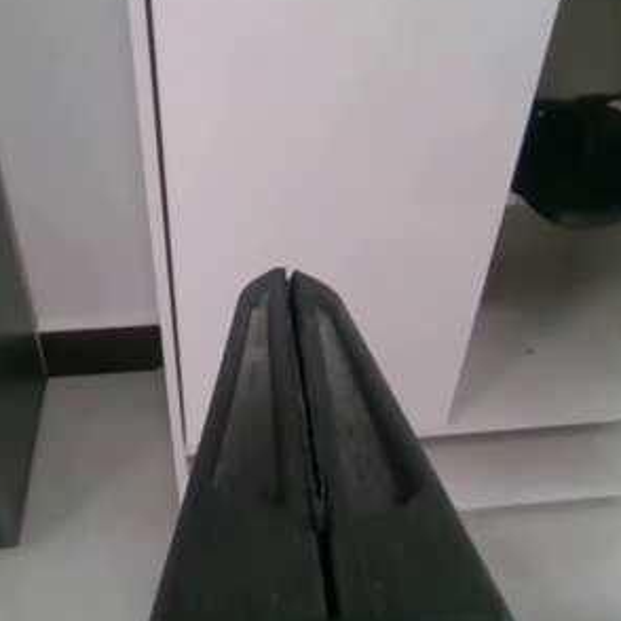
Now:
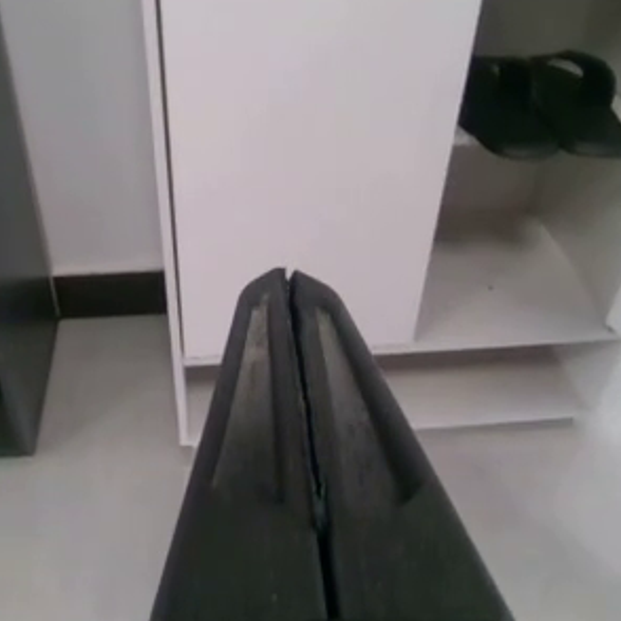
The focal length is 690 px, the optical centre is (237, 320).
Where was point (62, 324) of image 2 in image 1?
[50, 383]
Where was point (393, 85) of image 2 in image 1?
[437, 147]
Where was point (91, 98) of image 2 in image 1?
[78, 141]
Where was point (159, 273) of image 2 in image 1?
[155, 328]
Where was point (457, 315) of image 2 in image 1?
[497, 388]
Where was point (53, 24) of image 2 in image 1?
[33, 60]
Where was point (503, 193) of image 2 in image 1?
[538, 238]
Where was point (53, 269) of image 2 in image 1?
[39, 324]
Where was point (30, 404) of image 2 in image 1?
[12, 490]
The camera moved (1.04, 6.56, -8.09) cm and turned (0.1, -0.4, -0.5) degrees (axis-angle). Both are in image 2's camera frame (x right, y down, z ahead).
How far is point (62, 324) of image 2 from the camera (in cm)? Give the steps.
Same point in image 1: (50, 383)
Lens distortion: small
Corrected for the turn = (50, 383) rotated by (-0.1, 0.4, 0.5) degrees = (55, 382)
Shift in y = 382 - 324 = 58 px
Pixels from centre = 382 - 320 = 62 px
Depth = (focal length * move down - pixels from centre * move ahead) / shift = (690 * 6.56 - 62 * (-8.09)) / 58 = (4526.4 - (-501.58)) / 58 = 5027.98 / 58 = 86.7 cm
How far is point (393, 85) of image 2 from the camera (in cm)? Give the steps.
Same point in image 1: (437, 147)
Lens distortion: small
Corrected for the turn = (437, 147) rotated by (-0.1, 0.4, 0.5) degrees = (444, 150)
Shift in y = 150 - 85 = 65 px
Pixels from centre = 150 - 320 = -170 px
Depth = (focal length * move down - pixels from centre * move ahead) / shift = (690 * 6.56 - (-170) * (-8.09)) / 65 = (4526.4 - 1375.3) / 65 = 3151.1 / 65 = 48.5 cm
